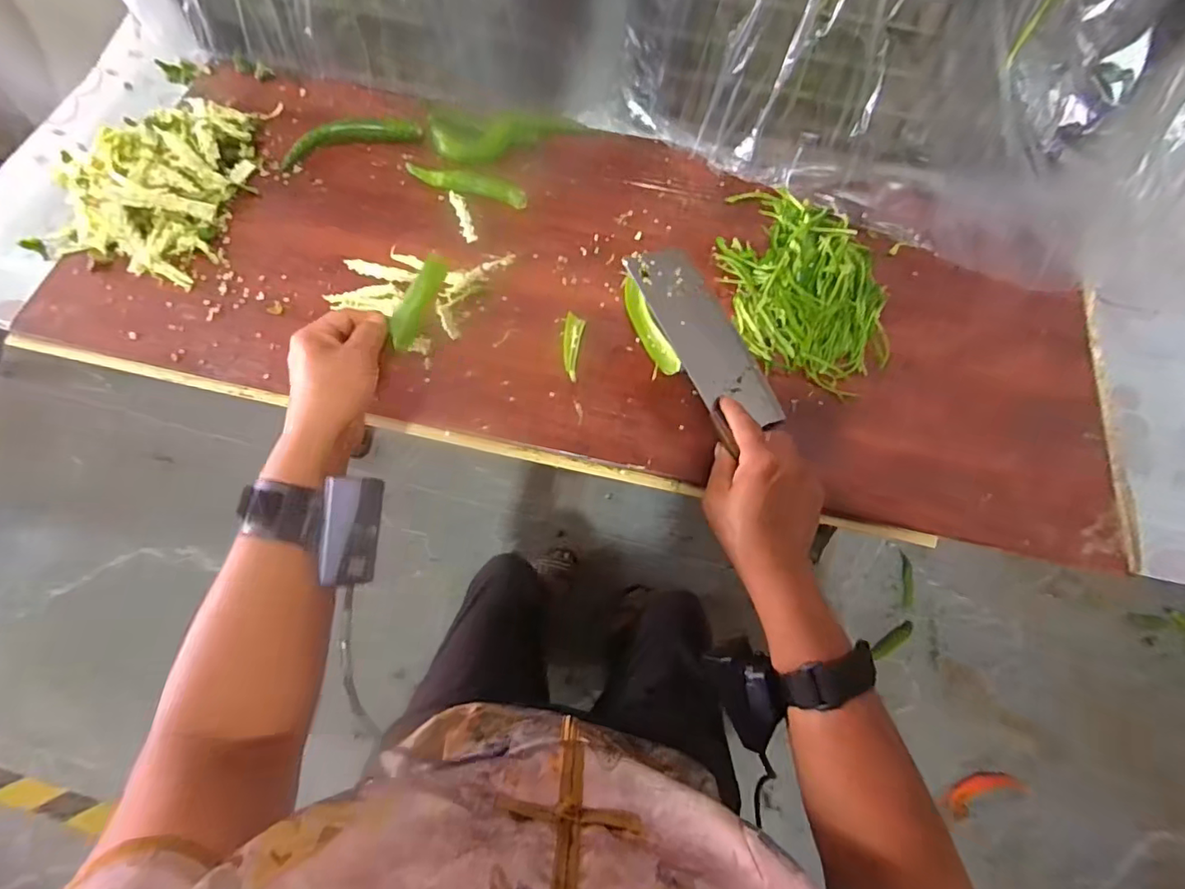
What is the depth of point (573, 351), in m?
0.503
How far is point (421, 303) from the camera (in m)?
0.433
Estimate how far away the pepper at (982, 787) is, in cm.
96.1
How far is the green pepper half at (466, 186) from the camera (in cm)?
57.3
